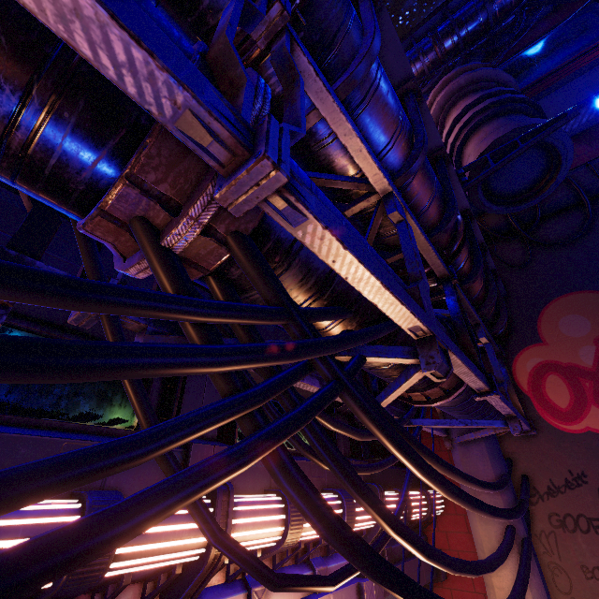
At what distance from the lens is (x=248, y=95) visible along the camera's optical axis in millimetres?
1540

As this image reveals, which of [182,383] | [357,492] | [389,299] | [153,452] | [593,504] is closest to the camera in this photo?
[153,452]

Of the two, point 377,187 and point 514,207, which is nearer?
point 377,187

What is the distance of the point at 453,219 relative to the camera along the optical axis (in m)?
5.23

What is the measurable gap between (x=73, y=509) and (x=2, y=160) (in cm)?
353

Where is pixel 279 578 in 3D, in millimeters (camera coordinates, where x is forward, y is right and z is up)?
(2689, -181, -2509)

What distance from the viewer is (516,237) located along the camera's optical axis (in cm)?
1060

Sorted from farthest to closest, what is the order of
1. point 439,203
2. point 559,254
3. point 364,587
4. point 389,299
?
point 559,254, point 364,587, point 439,203, point 389,299

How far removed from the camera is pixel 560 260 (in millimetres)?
9914

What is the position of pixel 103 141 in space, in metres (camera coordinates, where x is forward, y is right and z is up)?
(1.49, -0.97, 0.78)

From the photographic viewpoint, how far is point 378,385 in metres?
6.38

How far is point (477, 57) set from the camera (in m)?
30.5

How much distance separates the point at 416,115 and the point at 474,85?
10.0m

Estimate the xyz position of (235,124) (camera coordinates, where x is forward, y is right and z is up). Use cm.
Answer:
(130, -28, 76)

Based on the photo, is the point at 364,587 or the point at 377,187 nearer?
the point at 377,187

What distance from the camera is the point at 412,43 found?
2953 centimetres

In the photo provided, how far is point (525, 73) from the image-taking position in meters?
26.9

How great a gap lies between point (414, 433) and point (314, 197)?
17.8 ft

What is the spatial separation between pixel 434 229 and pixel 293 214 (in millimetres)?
4490

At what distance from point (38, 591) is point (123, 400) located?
2.37 m

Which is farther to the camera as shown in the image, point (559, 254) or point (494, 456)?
point (559, 254)

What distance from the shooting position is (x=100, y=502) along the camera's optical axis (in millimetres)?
3342

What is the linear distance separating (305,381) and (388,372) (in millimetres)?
1185
